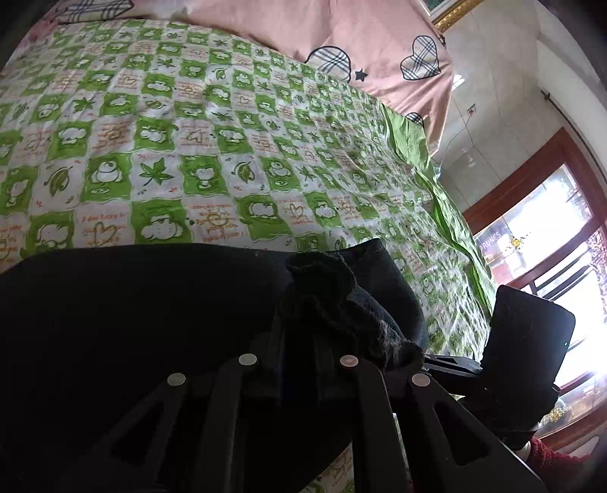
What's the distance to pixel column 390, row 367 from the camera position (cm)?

10.7 cm.

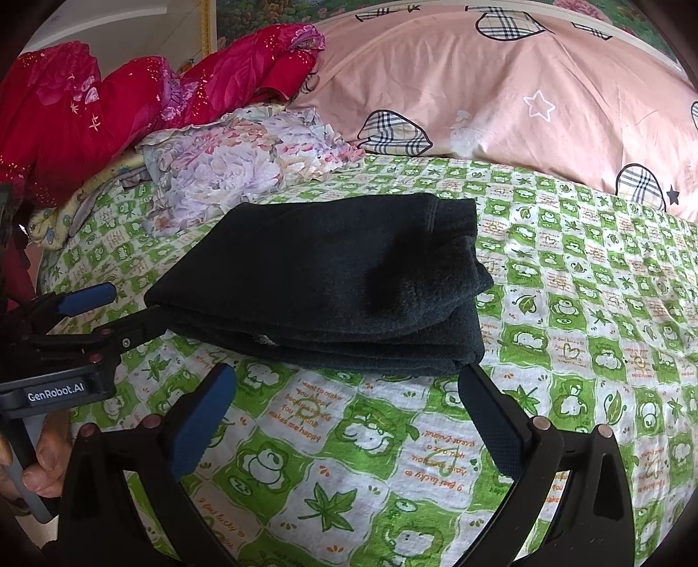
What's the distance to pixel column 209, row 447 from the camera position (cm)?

11.8 cm.

